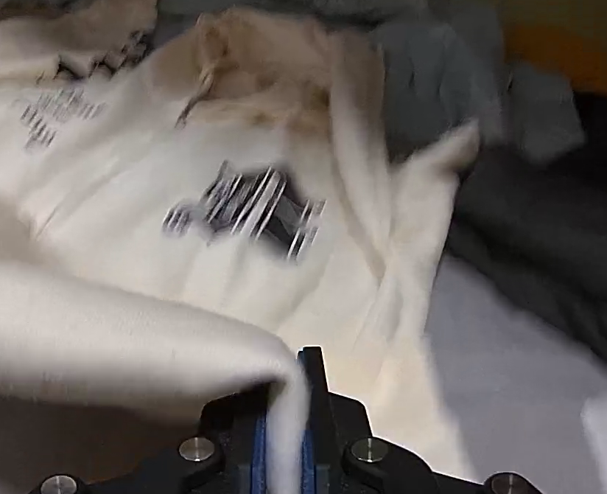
**Which is at less depth: the spot at pixel (604, 359) or the spot at pixel (429, 9)?**
the spot at pixel (604, 359)

**Which lies at the greater depth: the spot at pixel (552, 182) or the spot at pixel (546, 41)?**
the spot at pixel (546, 41)

**how far is it the spot at pixel (546, 41) to the spot at pixel (483, 32)
Roughly is fine.**
10 inches

**What distance separates the spot at pixel (507, 235) from the camera? Roughly is fine.**
14 inches

**What's the camera depth reading for the spot at pixel (569, 277)? Roughly is fine.**
13 inches

**How far are the spot at pixel (604, 359) and the spot at pixel (429, 9) from each other? Roughly is fine.**
27 inches

**How long would a straight line from the spot at pixel (507, 235) to the spot at pixel (552, 182) be? Roughly is fine.**
5 inches

